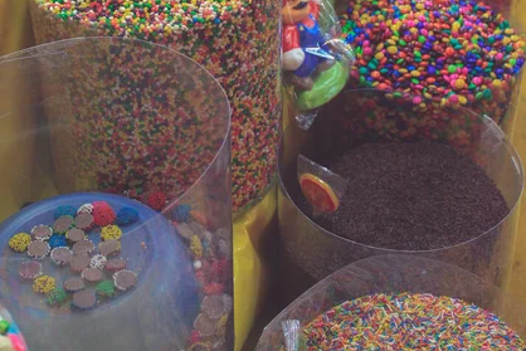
**Question:** Estimate depth: the transparent plastic tub at [389, 126].
**Answer:** It's 1.74 m away.

**Question:** How far from the camera would you say the clear plastic candy bin at [79, 201] is?
**Answer:** About 1.32 m from the camera.

